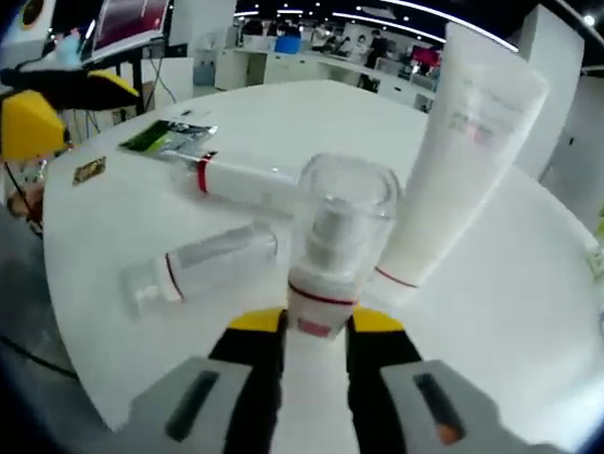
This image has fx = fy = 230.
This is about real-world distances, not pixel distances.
(1) Between the spot at pixel (303, 161) and the spot at pixel (262, 167), what's the distance?
Solution: 10.7 centimetres
(2) The spot at pixel (210, 91) farther than the spot at pixel (355, 318) by?
Solution: 292.4 centimetres
(3) What's the camera's distance to the spot at pixel (442, 342)?
Solution: 14.3 centimetres
(4) Based on this photo, what's the distance between the spot at pixel (321, 17) and the spot at pixel (442, 342)?
Solution: 580.5 centimetres
